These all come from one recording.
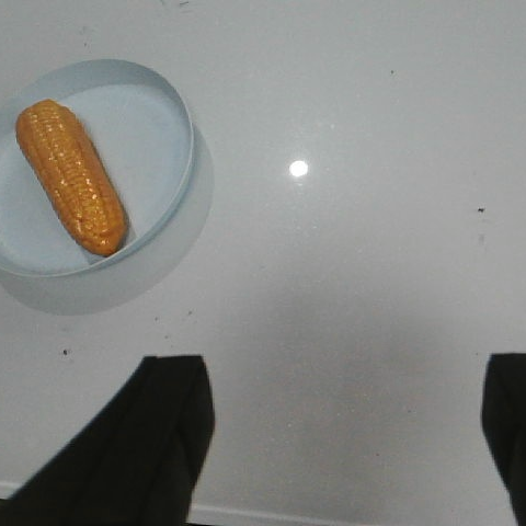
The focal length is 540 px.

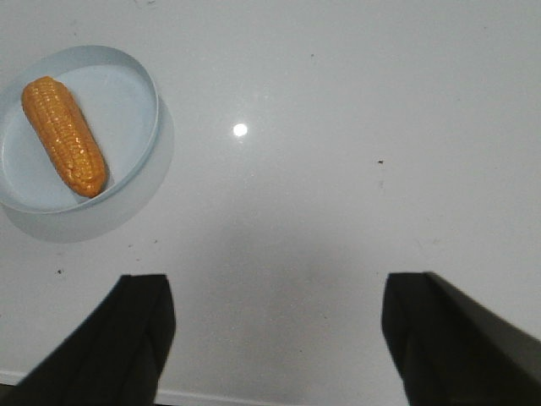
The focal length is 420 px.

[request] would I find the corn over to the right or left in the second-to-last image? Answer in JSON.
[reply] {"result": "left"}
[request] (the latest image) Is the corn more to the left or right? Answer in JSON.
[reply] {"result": "left"}
